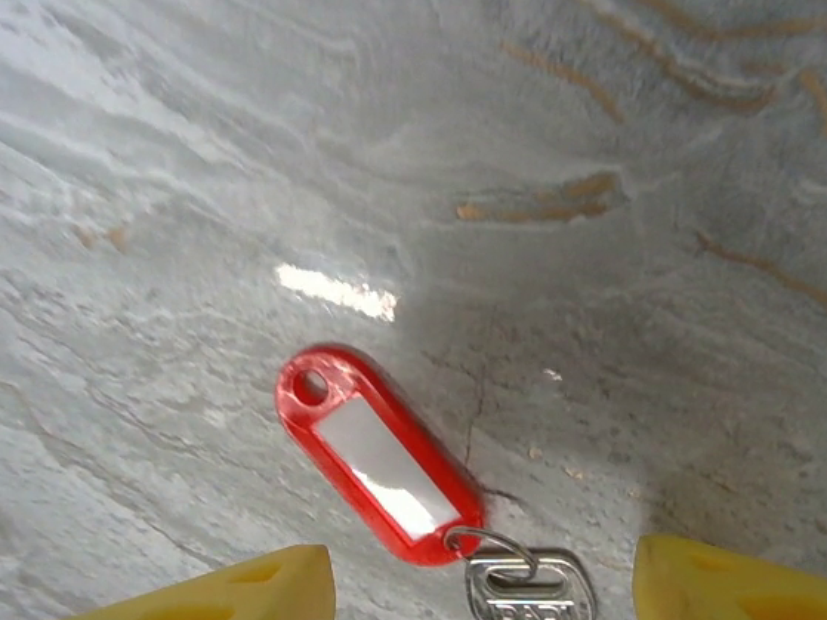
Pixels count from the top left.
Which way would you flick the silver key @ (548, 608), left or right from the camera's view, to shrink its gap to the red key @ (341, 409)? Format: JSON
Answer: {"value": "left"}
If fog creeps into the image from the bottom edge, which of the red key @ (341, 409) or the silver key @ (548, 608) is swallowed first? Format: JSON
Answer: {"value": "the silver key"}
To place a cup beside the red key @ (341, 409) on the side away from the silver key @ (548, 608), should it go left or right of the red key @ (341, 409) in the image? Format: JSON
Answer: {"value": "left"}
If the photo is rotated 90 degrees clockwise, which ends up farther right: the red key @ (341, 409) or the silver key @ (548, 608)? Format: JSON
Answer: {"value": "the red key"}
